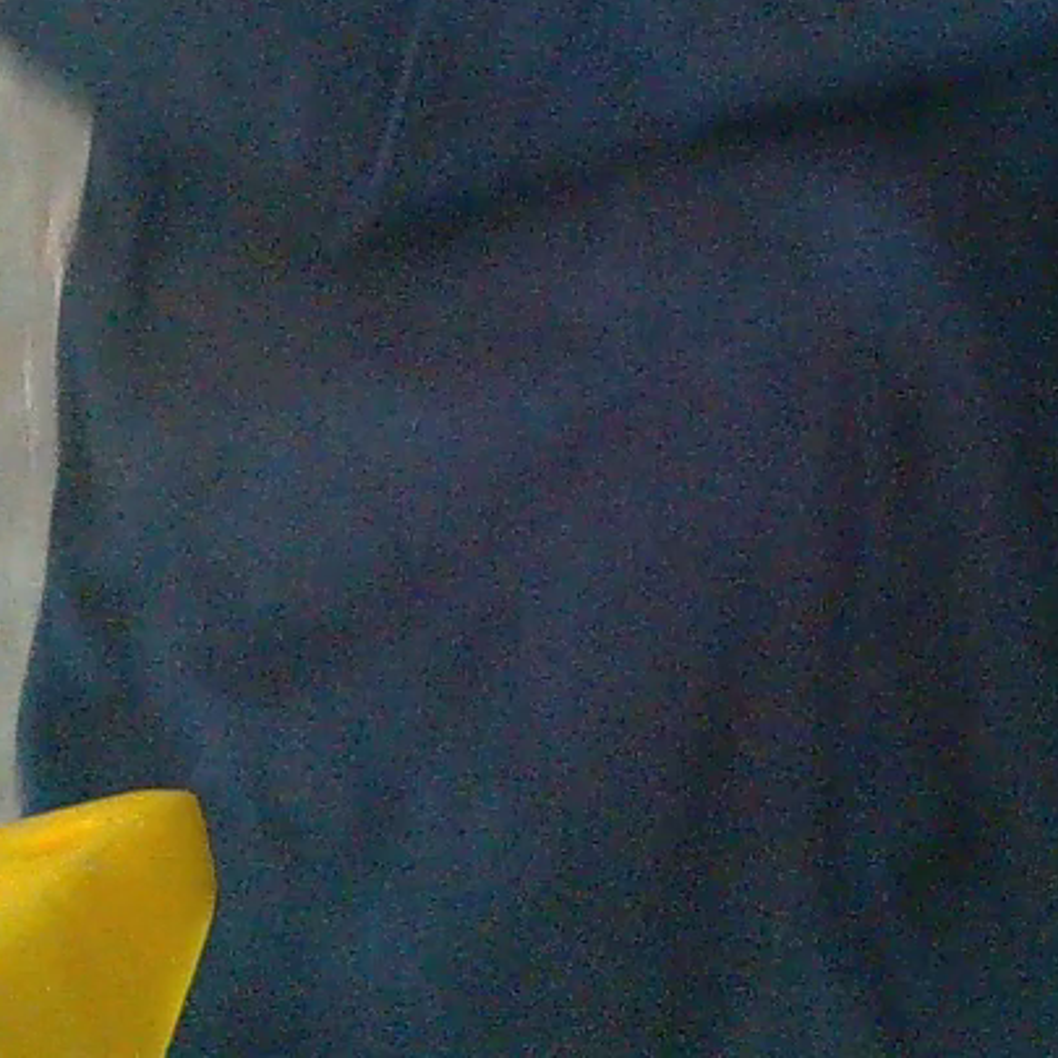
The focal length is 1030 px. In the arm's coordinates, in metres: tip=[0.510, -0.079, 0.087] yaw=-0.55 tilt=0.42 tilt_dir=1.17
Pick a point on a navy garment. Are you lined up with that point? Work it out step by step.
Navy garment: at (672, 461)
Spot straight below the gripper: (680, 638)
Offset right in the image ≈ -0.001 m
Offset up in the image ≈ 0.029 m
Image right, in the arm's axes = (cos(yaw), sin(yaw)) = (cos(-0.55), sin(-0.55)) = (0.853, -0.523)
Image up, in the arm's axes = (-sin(yaw), cos(yaw)) = (0.523, 0.853)
Move = offset right * image right + offset up * image up = -0.001 * (0.853, -0.523) + 0.029 * (0.523, 0.853) = (0.014, 0.025) m
Goal = tip + move = (0.510, -0.079) + (0.014, 0.025) = (0.524, -0.054) m
Distance to move = sqrt(0.014^2 + 0.025^2) = 0.029 m
Lined up (within 0.02 m)? 0.029 >= 0.02, so no
